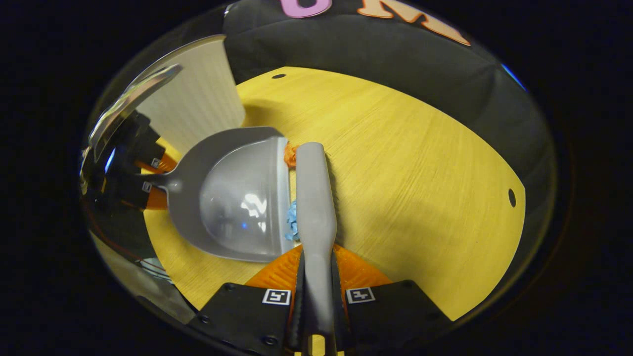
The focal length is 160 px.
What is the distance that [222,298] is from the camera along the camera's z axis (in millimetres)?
57

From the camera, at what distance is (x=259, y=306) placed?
58 millimetres

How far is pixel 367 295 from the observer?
6.5 cm

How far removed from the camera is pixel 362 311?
2.11 inches
